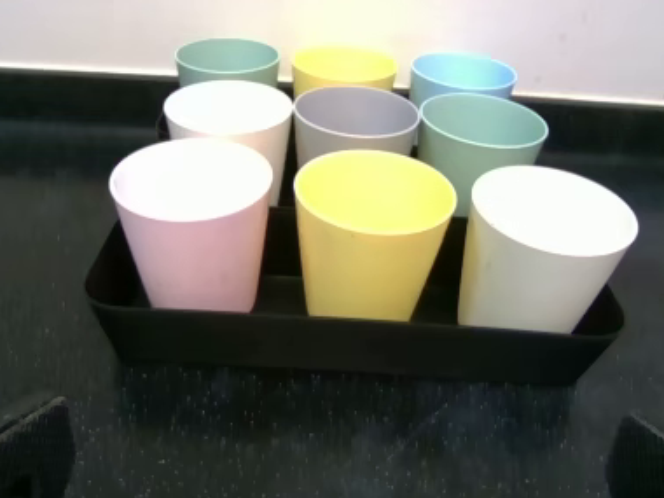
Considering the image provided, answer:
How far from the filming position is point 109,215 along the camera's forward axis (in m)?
0.387

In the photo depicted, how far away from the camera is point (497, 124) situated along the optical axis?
1.214 feet

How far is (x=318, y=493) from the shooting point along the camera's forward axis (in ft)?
0.774

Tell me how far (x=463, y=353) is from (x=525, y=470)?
5.8 centimetres

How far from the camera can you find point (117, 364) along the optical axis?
28.3cm

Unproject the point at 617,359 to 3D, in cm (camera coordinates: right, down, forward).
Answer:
(15.7, 6.1, 31.4)

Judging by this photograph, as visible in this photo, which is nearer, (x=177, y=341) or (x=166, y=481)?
(x=166, y=481)

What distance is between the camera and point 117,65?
0.469 meters

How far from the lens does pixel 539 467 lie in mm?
255

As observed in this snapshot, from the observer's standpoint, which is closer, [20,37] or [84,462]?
[84,462]

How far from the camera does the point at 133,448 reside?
24.6 cm

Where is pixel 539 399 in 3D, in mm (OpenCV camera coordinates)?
(104, 76, 287)

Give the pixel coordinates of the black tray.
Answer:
(341,348)

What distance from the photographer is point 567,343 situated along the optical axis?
0.269 m

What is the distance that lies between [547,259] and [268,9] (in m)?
0.313

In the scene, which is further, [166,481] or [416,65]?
[416,65]

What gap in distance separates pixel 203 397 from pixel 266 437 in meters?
0.038

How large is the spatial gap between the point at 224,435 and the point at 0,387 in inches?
4.48
